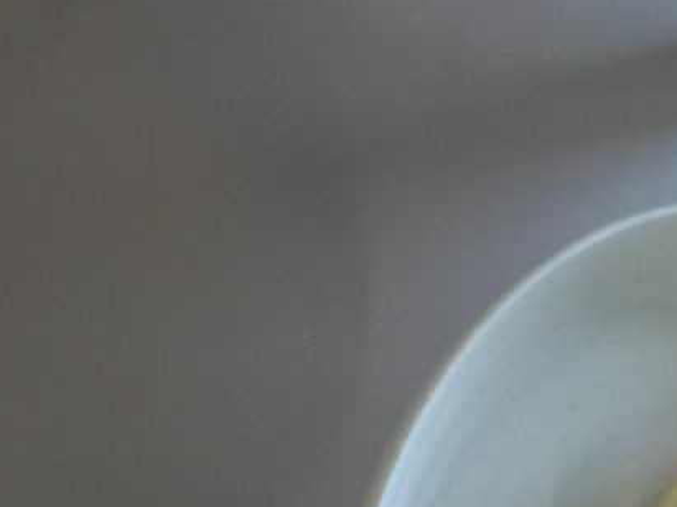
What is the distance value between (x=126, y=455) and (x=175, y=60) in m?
0.15

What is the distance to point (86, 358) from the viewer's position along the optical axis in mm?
271

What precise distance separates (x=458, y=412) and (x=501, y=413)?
0.01 meters

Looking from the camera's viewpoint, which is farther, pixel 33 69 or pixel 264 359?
pixel 264 359

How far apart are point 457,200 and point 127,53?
15.7cm

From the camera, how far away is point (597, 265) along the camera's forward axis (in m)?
0.20

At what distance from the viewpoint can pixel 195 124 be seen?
0.991ft

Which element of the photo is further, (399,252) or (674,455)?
(399,252)

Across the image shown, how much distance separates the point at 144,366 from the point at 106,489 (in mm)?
46

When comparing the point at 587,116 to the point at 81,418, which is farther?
the point at 587,116

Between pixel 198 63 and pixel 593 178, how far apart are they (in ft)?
0.67

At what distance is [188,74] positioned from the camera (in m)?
0.30

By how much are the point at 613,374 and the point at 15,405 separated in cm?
19.3

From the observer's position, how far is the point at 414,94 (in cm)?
35.1

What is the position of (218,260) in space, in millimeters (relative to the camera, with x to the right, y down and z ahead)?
(-47, 3, 299)

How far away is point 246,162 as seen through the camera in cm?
31.0

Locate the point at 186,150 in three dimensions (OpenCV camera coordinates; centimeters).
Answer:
(-6.0, -4.0, 29.9)

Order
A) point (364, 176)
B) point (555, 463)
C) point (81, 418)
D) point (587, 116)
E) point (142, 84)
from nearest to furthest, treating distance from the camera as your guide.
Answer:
point (555, 463), point (81, 418), point (142, 84), point (364, 176), point (587, 116)

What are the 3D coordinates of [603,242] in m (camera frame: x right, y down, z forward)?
(0.067, -0.003, 0.200)

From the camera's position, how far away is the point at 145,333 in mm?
282

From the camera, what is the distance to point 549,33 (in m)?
0.39

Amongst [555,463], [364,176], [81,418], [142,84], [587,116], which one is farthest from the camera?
[587,116]

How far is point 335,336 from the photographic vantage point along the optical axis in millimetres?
318
